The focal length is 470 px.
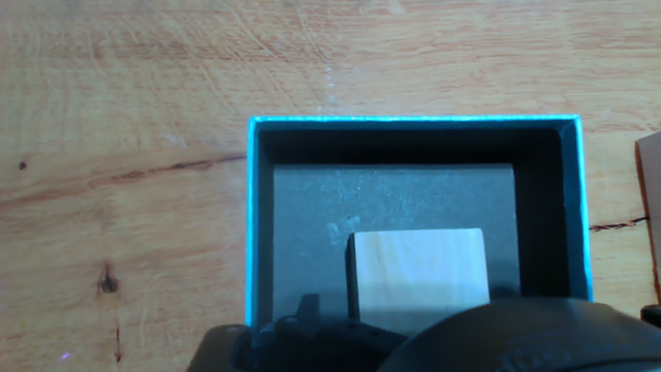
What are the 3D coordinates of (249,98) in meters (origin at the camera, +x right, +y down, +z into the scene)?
(-0.053, -0.054, 0.284)

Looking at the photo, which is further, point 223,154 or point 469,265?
point 223,154

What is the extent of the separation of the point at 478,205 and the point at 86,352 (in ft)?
0.78

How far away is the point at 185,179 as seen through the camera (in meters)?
0.28

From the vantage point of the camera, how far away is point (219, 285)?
0.27 m

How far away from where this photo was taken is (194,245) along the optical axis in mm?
271

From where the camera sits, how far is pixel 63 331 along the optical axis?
26.4 cm

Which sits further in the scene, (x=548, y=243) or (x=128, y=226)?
(x=128, y=226)

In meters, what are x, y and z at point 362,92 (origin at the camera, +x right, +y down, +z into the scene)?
(0.015, -0.058, 0.286)

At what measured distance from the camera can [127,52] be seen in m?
0.29

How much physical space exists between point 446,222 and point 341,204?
6.2cm

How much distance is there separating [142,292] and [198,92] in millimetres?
122

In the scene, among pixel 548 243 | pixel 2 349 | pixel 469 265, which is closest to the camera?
pixel 469 265

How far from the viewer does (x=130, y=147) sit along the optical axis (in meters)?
0.28

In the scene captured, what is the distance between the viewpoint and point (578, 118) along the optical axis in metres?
0.20

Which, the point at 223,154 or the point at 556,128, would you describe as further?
the point at 223,154

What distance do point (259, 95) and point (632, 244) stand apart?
0.783 ft

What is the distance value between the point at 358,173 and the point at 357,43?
82 millimetres

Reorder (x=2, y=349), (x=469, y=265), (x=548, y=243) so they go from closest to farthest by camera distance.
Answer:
(x=469, y=265)
(x=548, y=243)
(x=2, y=349)

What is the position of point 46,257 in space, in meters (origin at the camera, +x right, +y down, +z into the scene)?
(-0.166, 0.040, 0.269)

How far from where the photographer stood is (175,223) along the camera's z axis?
0.27 metres

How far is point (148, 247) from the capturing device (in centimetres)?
27.1

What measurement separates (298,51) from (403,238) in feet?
0.47
